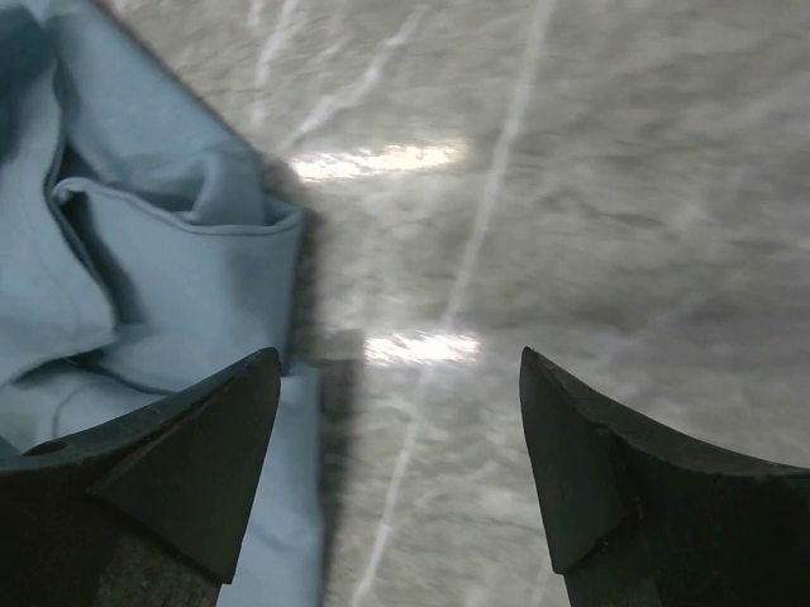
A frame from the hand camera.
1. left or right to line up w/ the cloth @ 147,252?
Left.
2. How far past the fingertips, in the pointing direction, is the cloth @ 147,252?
6.5 centimetres.
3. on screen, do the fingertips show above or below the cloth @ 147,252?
Below.
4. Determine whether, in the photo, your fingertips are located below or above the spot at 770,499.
Above.
